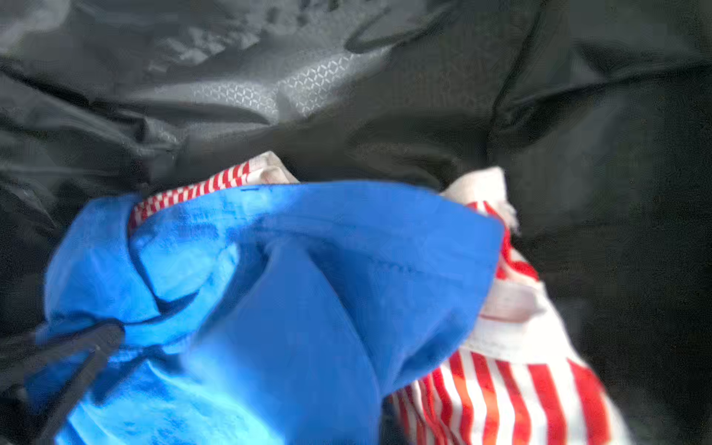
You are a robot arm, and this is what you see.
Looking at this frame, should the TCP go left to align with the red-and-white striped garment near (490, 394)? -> No
